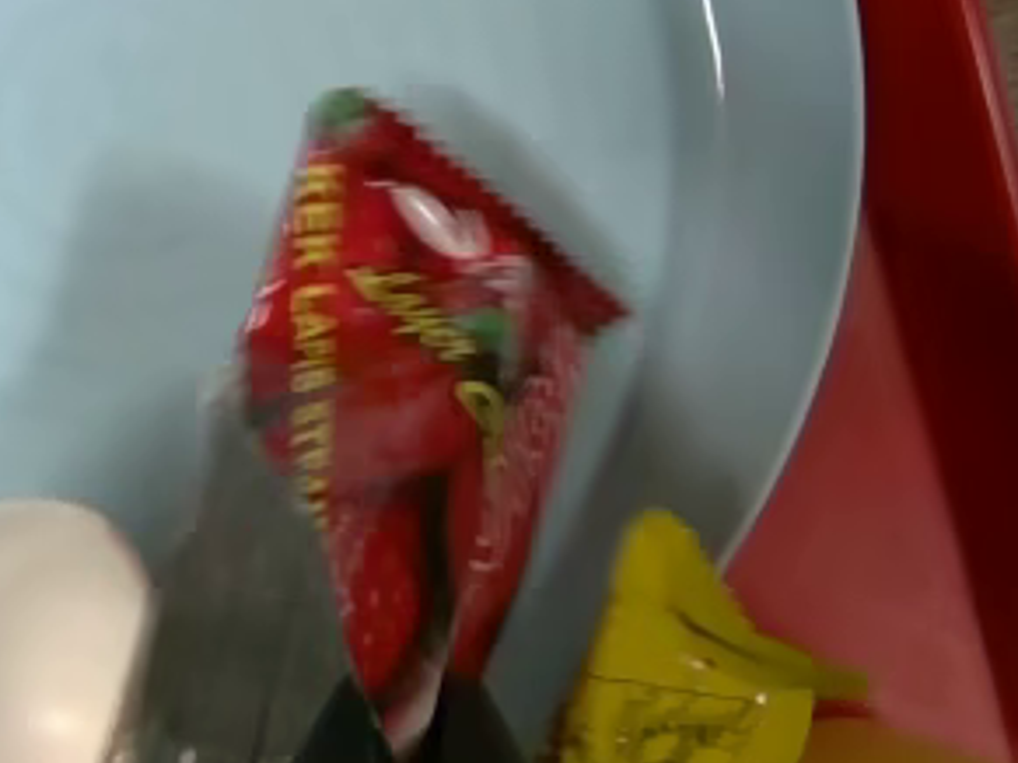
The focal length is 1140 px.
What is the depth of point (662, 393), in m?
0.15
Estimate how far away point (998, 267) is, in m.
0.16
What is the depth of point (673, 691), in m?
0.12
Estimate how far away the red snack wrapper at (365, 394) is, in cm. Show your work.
Actual size ≈ 3.7 cm
Edges: (242, 348), (549, 464)
Size in pixels = √((549 − 242)² + (464 − 348)²) = 328 px
Distance from the camera = focal length × actual size / size in pixels = 1140 × 3.7 / 328 = 12.9 cm
